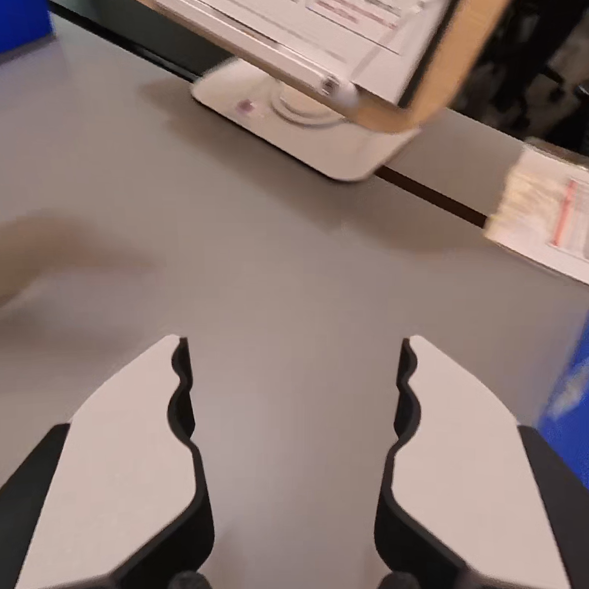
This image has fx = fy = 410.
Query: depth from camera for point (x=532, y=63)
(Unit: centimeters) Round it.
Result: 183
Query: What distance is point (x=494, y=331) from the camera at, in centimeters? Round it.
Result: 33
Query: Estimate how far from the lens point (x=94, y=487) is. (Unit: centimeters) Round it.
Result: 7
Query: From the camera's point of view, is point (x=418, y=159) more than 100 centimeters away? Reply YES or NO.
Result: NO
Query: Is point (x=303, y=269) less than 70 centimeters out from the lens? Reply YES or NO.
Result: YES
